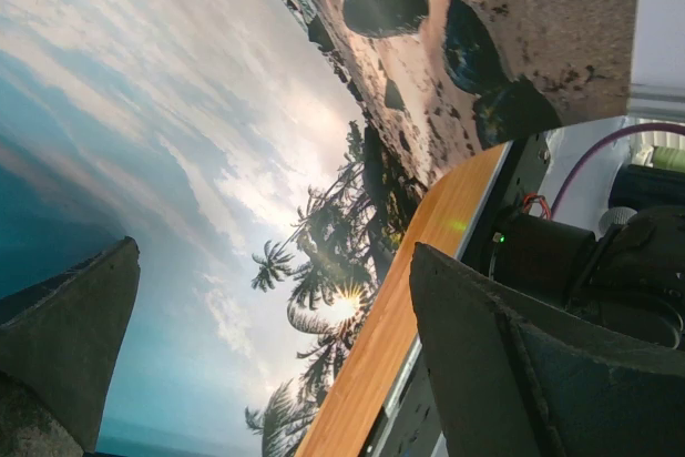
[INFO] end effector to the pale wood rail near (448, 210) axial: 10.7 centimeters
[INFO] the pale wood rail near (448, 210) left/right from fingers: 11.3 centimeters to the right
